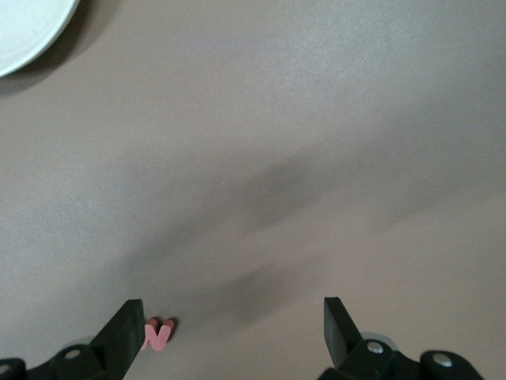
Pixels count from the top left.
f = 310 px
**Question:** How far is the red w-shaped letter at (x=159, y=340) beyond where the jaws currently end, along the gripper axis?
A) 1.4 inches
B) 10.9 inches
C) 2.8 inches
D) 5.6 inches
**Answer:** C

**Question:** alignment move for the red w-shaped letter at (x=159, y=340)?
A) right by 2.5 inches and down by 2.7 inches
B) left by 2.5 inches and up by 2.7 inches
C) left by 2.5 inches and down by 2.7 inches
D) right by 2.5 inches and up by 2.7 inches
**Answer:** C

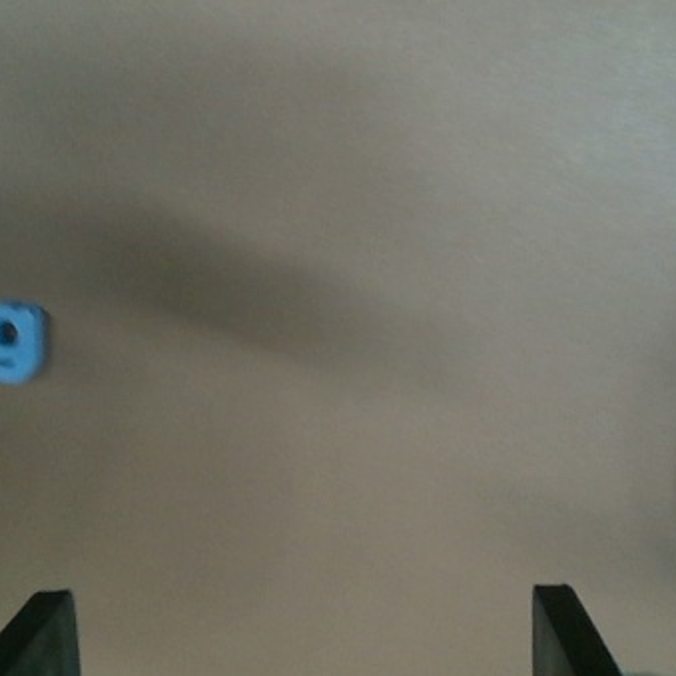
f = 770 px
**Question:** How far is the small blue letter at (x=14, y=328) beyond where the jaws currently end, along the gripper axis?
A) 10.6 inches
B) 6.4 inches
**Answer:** B

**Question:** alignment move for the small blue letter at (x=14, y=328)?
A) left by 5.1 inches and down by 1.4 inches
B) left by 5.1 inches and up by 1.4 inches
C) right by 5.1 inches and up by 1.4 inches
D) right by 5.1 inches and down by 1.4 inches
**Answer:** B

